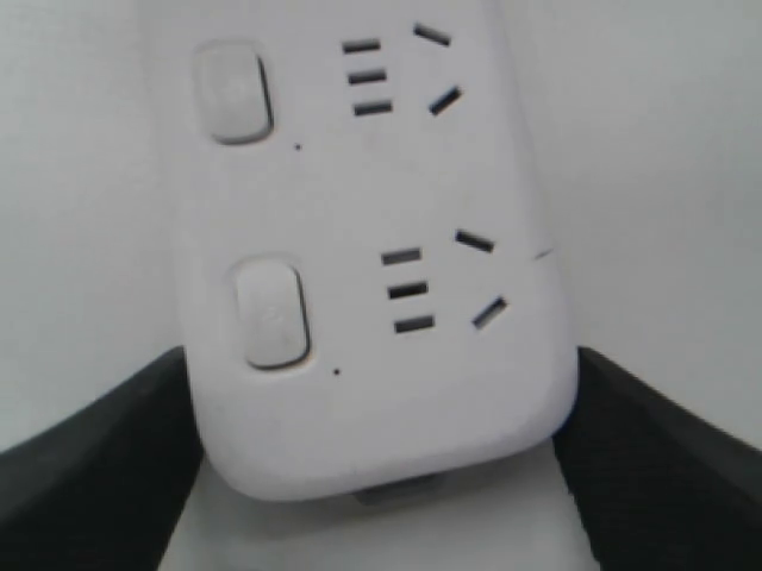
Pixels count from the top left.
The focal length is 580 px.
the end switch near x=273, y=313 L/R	left
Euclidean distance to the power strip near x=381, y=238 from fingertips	3.8 centimetres
